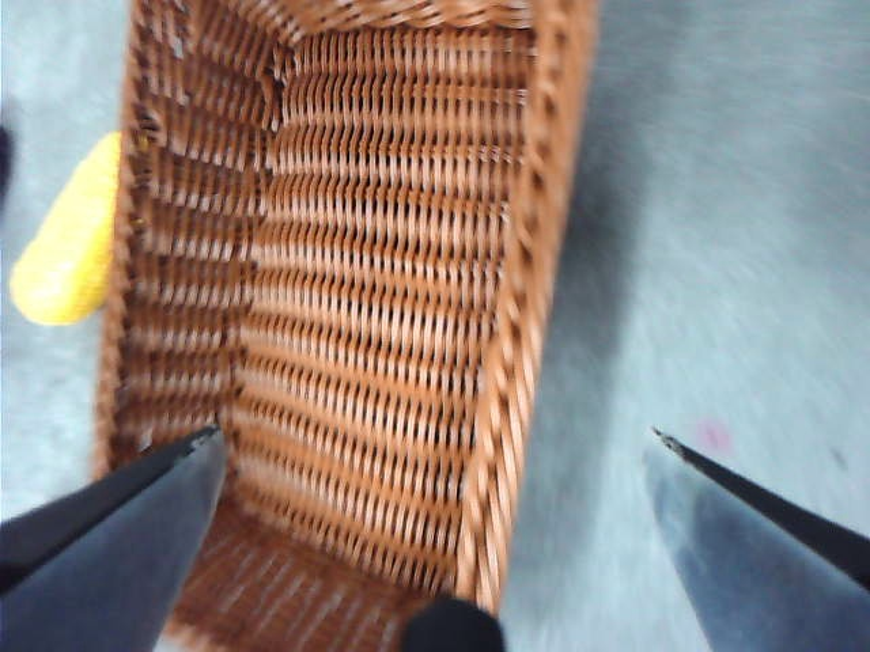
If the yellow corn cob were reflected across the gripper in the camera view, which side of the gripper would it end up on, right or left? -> right
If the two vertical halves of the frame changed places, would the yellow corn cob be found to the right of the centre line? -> yes
